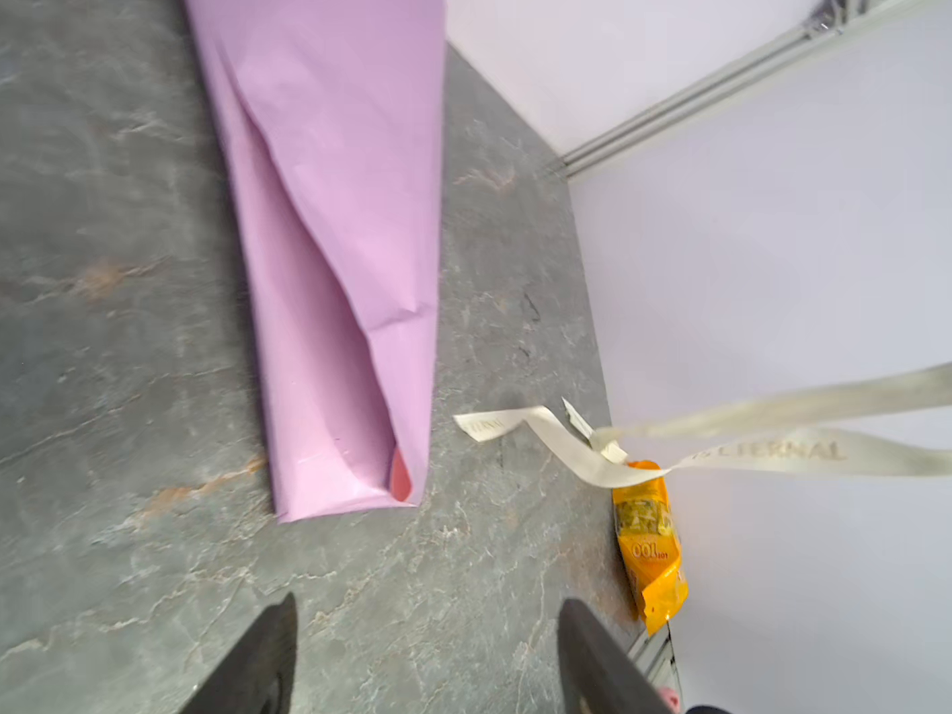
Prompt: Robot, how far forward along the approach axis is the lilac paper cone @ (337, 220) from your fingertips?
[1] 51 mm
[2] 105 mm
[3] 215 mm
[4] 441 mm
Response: 3

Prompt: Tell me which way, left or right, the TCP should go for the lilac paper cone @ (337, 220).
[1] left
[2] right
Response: 1

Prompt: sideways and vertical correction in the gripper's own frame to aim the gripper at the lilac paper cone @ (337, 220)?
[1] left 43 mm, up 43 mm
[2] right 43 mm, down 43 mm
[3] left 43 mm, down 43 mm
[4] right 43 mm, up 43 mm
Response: 1

